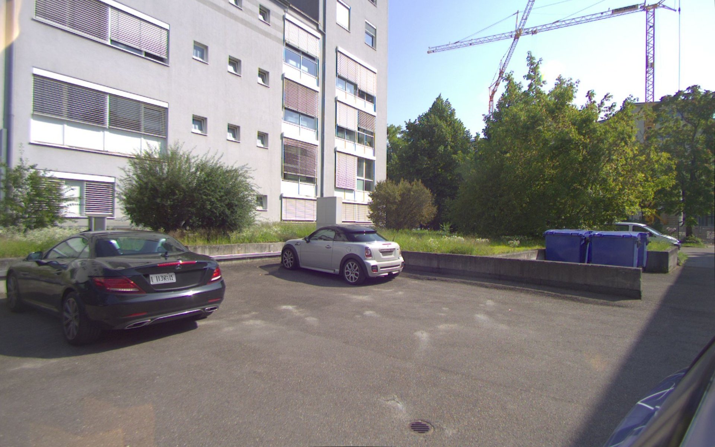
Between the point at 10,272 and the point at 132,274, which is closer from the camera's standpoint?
the point at 132,274

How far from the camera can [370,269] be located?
8660 mm

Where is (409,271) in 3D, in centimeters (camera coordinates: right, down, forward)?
(156, 138, 1016)

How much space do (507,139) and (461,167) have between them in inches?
97.8

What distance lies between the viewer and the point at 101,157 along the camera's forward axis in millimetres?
12981

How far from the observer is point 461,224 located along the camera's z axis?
61.2ft

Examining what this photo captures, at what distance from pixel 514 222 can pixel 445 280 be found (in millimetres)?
9363

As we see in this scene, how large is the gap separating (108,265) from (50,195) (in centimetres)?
797

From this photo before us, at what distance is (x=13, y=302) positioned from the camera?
5.78 m

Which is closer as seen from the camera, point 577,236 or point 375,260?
point 375,260

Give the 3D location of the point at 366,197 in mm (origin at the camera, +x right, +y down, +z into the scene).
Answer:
(1008, -1434, 25894)

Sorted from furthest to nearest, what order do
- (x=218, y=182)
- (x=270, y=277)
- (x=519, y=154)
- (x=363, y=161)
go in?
1. (x=363, y=161)
2. (x=519, y=154)
3. (x=218, y=182)
4. (x=270, y=277)

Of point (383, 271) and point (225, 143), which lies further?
point (225, 143)

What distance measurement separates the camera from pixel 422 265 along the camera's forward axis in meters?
10.4

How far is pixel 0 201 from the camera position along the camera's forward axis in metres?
9.62

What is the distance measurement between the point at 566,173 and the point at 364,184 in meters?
13.1

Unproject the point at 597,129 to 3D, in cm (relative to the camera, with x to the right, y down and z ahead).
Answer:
(970, -341, 1462)

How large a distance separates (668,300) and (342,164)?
1828cm

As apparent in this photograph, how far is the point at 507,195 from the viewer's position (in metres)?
16.2

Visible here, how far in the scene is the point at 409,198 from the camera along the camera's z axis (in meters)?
21.1

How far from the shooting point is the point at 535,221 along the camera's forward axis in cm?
1683

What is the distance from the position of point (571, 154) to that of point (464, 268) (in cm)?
891

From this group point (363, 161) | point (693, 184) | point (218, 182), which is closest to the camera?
point (218, 182)
